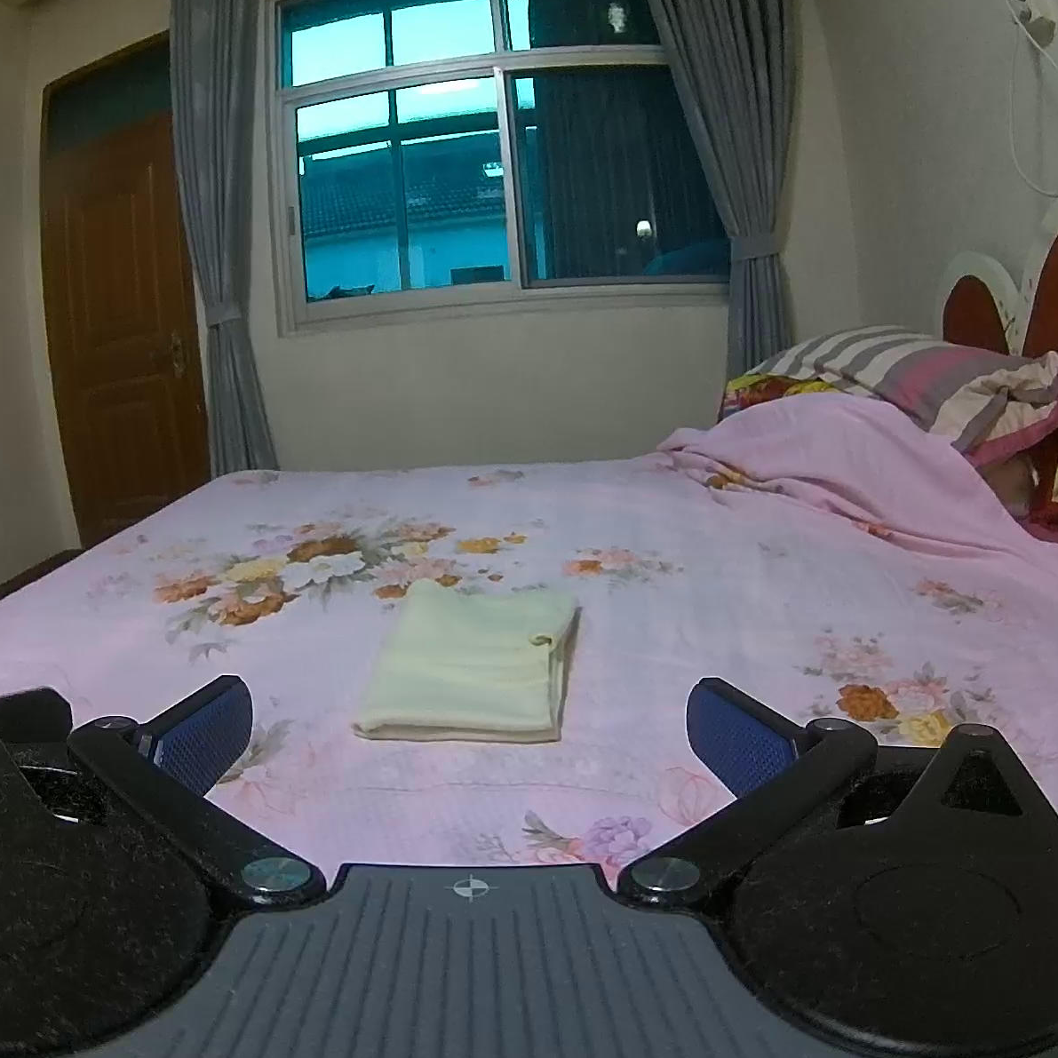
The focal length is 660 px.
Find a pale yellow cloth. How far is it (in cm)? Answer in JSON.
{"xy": [464, 664], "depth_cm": 63.3}
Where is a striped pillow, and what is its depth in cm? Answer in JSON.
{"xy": [992, 404], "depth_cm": 81.9}
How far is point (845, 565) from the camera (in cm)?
78.7
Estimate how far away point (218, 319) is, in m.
2.090
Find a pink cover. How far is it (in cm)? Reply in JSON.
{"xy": [918, 616], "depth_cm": 63.8}
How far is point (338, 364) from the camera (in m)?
2.225
